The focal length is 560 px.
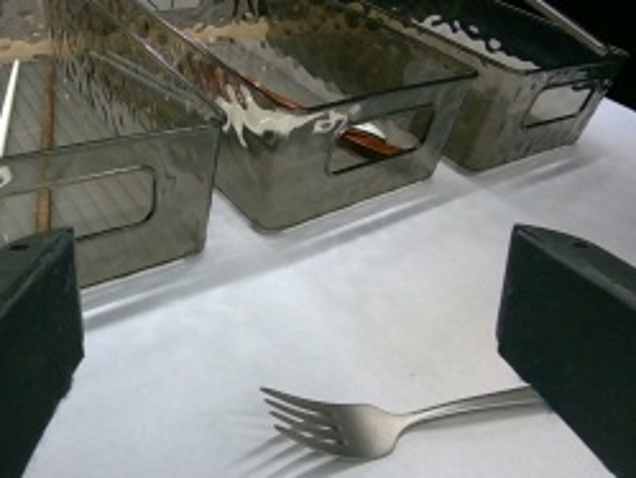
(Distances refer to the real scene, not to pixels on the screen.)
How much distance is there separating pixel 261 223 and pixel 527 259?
0.212 m

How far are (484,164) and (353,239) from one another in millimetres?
138

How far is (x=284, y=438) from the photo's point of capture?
0.697 feet

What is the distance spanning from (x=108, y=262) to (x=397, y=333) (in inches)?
5.41

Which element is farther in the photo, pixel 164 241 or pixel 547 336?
pixel 164 241

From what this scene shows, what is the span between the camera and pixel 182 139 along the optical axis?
22.3 centimetres

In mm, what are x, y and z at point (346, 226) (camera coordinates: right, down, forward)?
(15, -8, 326)

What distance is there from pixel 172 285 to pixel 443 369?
12.9cm

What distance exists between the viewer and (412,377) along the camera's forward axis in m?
0.251

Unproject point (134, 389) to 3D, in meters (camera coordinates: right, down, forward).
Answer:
(-0.072, 0.059, 0.211)

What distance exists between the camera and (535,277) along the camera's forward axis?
0.096 meters

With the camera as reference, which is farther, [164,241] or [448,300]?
[448,300]

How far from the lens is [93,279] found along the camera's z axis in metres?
0.239

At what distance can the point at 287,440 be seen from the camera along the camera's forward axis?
0.211 metres

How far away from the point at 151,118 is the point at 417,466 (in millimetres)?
212

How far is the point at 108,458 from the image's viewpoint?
0.188m

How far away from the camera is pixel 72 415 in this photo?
196 mm

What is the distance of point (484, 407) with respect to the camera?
0.246m

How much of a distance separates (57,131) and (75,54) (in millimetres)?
69

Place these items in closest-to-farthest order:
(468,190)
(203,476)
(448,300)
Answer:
(203,476)
(448,300)
(468,190)

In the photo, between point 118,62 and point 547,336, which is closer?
point 547,336

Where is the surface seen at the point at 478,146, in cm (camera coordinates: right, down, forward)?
(10.8, -6.3, 39.3)

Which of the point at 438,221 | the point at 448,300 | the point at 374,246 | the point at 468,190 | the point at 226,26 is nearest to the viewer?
the point at 448,300
